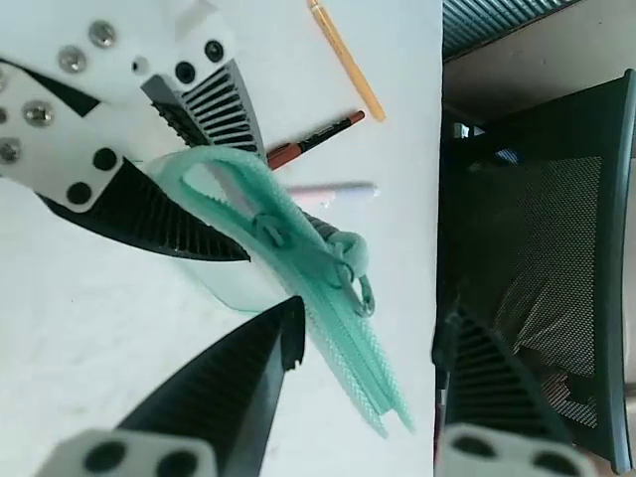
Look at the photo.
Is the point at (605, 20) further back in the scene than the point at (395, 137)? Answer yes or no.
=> yes
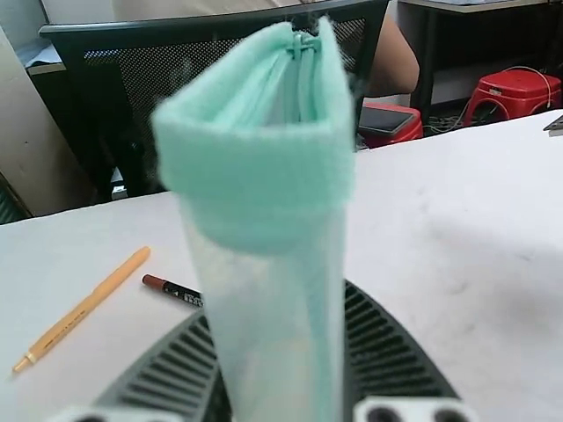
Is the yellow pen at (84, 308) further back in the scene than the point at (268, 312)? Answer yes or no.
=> yes
